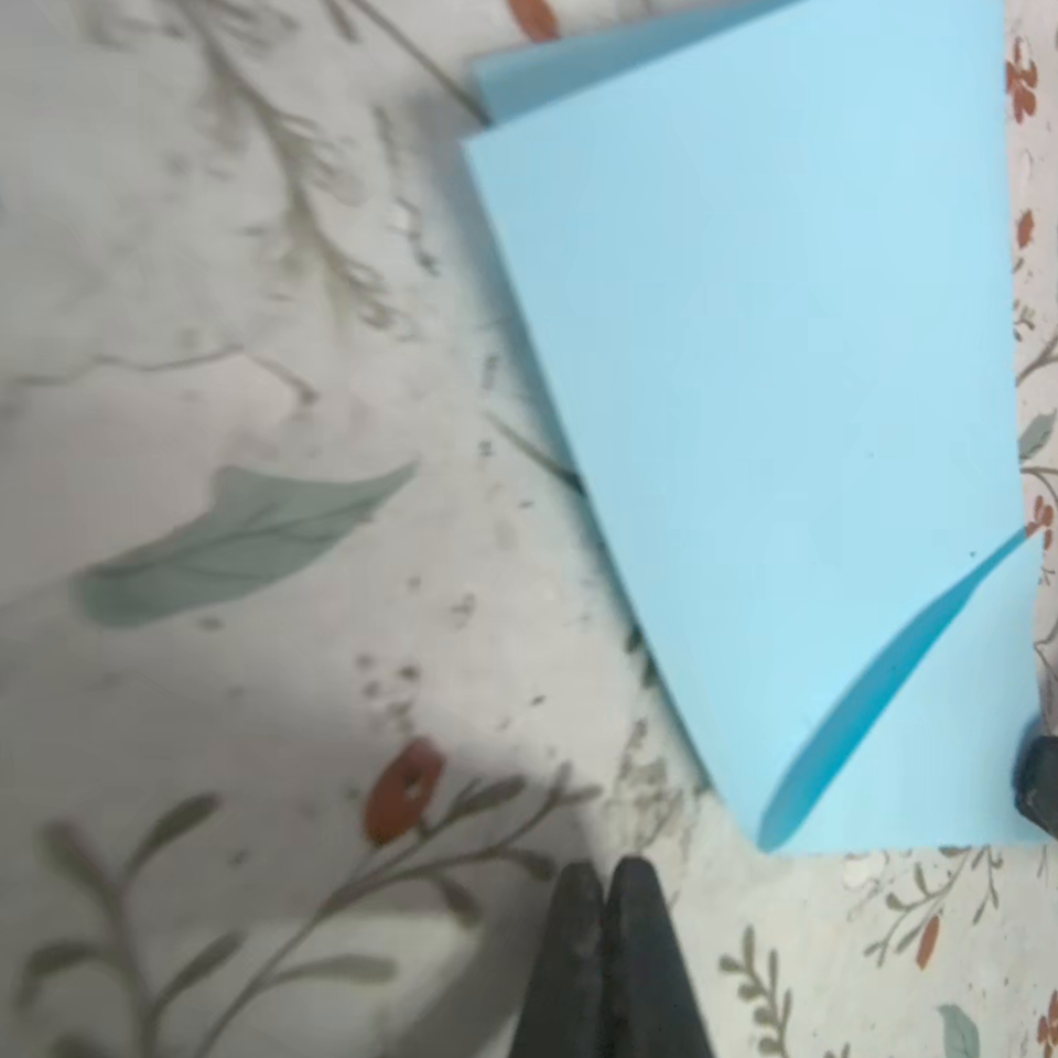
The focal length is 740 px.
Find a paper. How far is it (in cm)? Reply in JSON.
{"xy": [736, 170], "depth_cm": 10.2}
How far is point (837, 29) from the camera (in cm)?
10.9
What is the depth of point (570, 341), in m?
0.090
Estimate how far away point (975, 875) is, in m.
0.170
